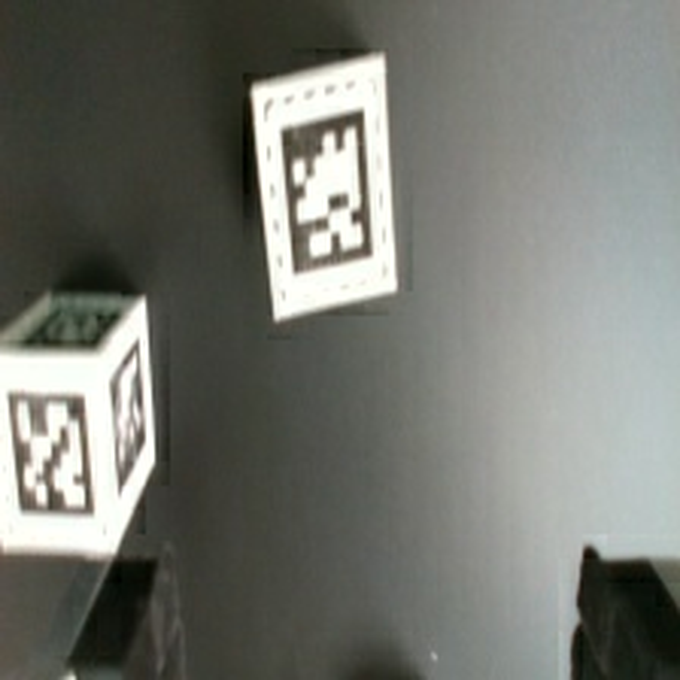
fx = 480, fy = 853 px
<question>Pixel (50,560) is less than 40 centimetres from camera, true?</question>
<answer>Yes</answer>
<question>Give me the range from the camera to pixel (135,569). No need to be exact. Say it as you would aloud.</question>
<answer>Eight centimetres</answer>
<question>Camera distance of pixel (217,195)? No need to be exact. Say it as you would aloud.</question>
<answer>Fourteen centimetres</answer>
